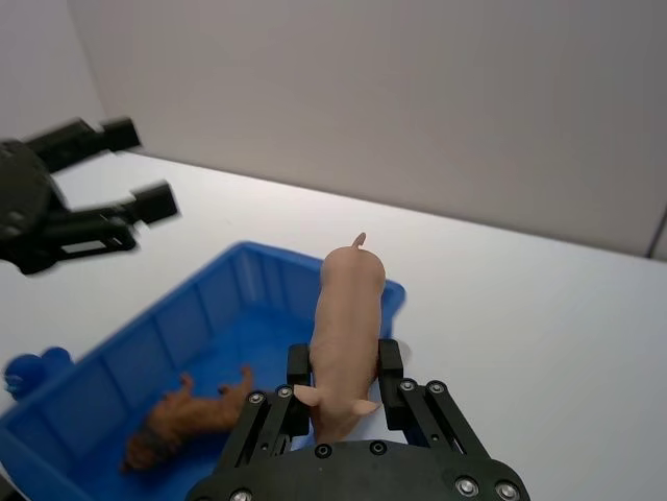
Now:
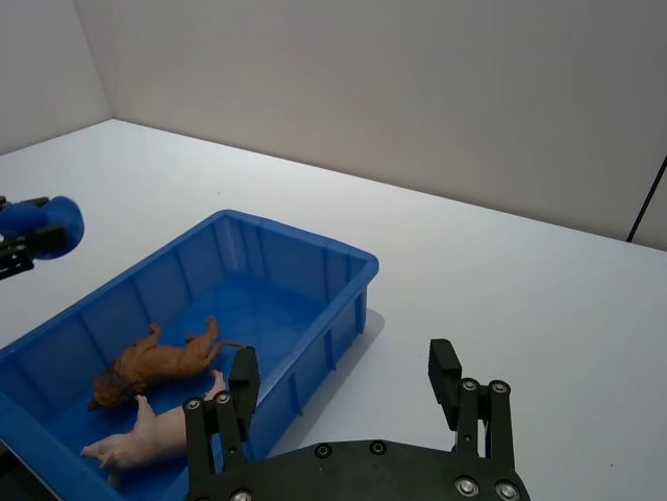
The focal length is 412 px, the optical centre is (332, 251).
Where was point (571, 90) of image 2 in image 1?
[583, 110]
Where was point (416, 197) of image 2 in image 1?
[429, 220]
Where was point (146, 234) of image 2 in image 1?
[158, 267]
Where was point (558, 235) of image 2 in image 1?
[576, 254]
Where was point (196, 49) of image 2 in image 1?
[201, 81]
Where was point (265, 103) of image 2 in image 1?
[272, 132]
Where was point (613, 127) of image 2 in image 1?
[626, 146]
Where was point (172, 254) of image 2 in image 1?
[193, 289]
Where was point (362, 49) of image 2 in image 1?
[369, 77]
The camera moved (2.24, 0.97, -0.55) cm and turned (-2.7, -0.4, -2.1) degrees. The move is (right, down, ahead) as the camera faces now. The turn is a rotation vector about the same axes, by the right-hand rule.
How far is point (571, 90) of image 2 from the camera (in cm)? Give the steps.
Same point in image 1: (583, 110)
Lens distortion: small
Without the rotation = (583, 110) rotated by (2.7, 0.4, 2.1) degrees = (597, 97)
Shift in x = 597 - 571 = 26 px
Pixels from centre = 597 - 332 = 265 px
Depth = (focal length × move right - pixels from centre × move ahead) / shift = (412 × 2.24 - 265 × (-0.55)) / 26 = (922.88 - (-145.75)) / 26 = 1068.63 / 26 = 41.1 cm
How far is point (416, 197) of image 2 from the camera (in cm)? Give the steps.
Same point in image 1: (429, 220)
Lens distortion: small
Without the rotation = (429, 220) rotated by (2.7, 0.4, 2.1) degrees = (434, 204)
Shift in x = 434 - 416 = 18 px
Pixels from centre = 434 - 332 = 102 px
Depth = (focal length × move right - pixels from centre × move ahead) / shift = (412 × 2.24 - 102 × (-0.55)) / 18 = (922.88 - (-56.1)) / 18 = 978.98 / 18 = 54.4 cm
